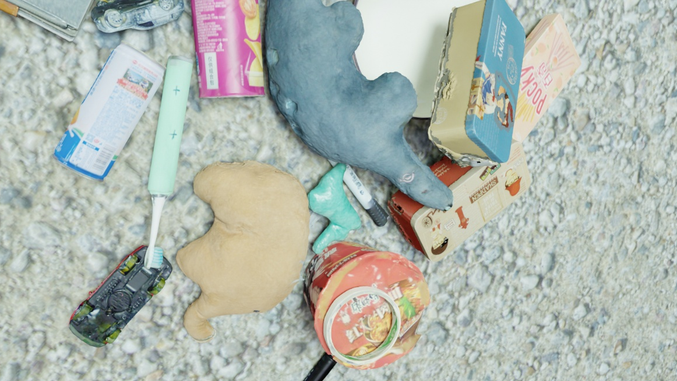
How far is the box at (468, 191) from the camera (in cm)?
67.4
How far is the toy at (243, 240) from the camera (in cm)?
59.9
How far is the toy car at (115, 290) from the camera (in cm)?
57.7
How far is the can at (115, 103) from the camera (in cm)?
53.4
